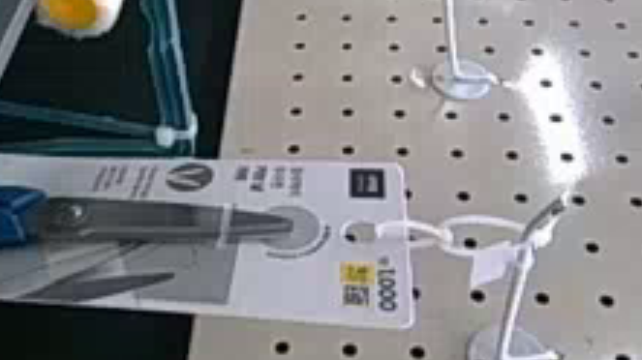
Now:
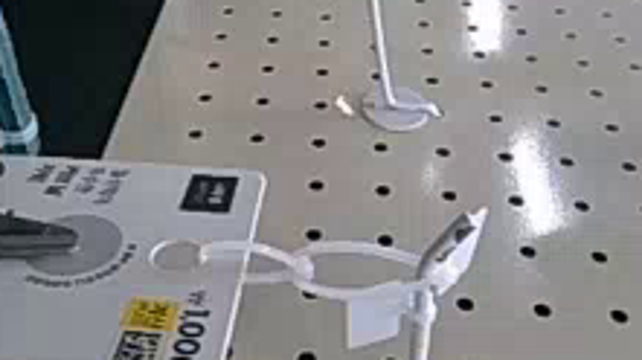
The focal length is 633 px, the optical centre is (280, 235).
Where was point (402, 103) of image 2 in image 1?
[467, 74]
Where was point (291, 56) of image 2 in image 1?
[365, 33]
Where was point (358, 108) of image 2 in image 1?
[429, 81]
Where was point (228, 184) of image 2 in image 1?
[377, 176]
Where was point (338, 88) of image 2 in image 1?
[410, 62]
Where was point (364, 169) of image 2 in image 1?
[440, 136]
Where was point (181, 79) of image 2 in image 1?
[274, 61]
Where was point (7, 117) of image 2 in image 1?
[178, 118]
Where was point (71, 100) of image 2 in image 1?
hidden
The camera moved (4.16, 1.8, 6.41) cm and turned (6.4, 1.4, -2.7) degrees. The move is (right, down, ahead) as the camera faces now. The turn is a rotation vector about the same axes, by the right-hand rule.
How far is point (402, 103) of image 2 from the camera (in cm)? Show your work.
In image 1: (467, 74)
Lens distortion: small
Without the rotation = (467, 74) rotated by (-6.4, -1.4, 2.7) degrees = (452, 157)
Parallax in y = 157 - 103 = 54 px
Pixels from centre = 157 - 235 = -78 px
Depth = (focal length * move down - pixels from centre * move ahead) / parallax = (633 * 1.8 - (-78) * 6.41) / 54 = (1139.4 - (-499.98)) / 54 = 1639.38 / 54 = 30.4 cm
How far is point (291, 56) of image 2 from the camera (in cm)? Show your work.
In image 1: (365, 33)
Lens distortion: small
Without the rotation = (365, 33) rotated by (-6.4, -1.4, 2.7) degrees = (355, 113)
Parallax in x = 355 - 291 = 64 px
Pixels from centre = 355 - 280 = 75 px
Depth = (focal length * move right - pixels from centre * move ahead) / parallax = (633 * 4.16 - 75 * 6.41) / 64 = (2633.28 - 480.75) / 64 = 2152.53 / 64 = 33.6 cm
